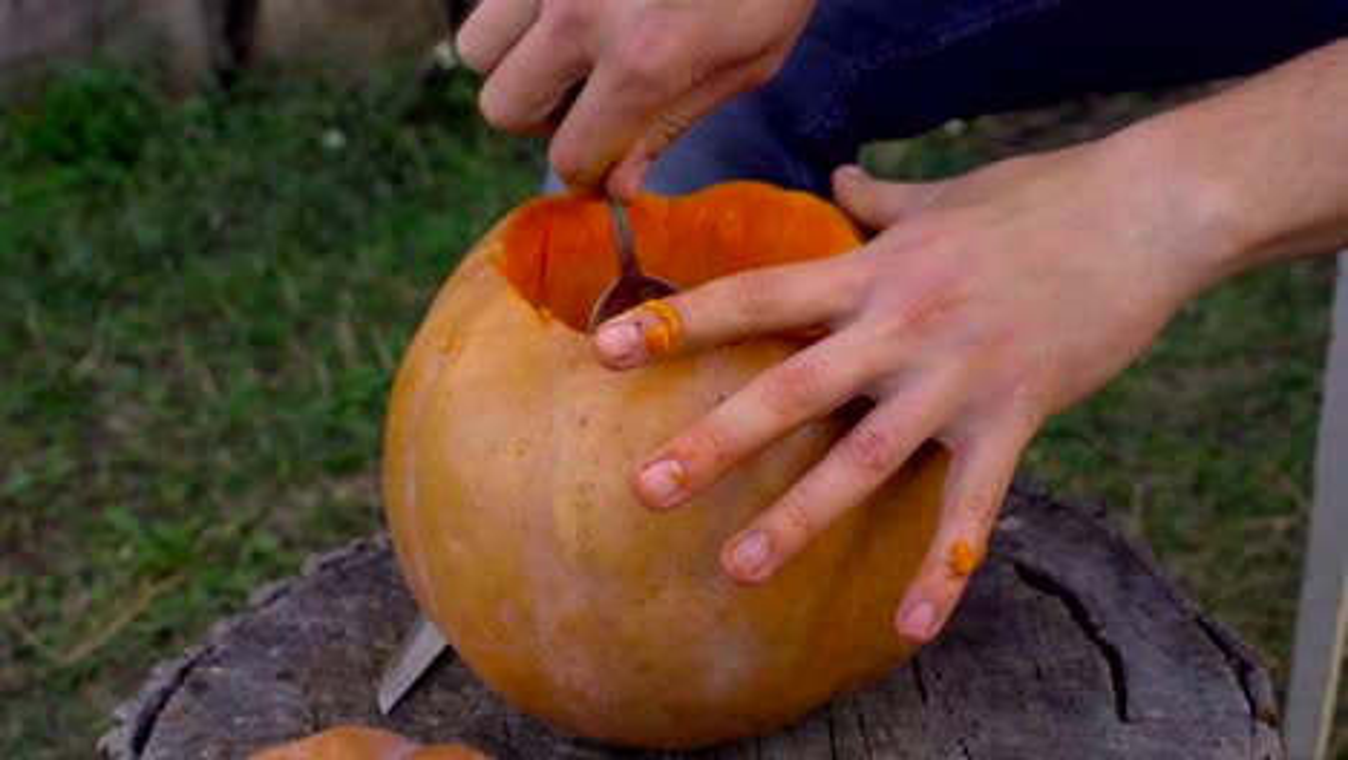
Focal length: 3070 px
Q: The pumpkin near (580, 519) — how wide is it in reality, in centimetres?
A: Around 17.3 centimetres across.
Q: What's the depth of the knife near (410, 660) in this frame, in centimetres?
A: The knife near (410, 660) sits about 105.2 centimetres away.
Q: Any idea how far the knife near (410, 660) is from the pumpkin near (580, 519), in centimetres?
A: Close to 15.4 centimetres.
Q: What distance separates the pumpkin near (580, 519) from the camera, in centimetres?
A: Around 92.3 centimetres.
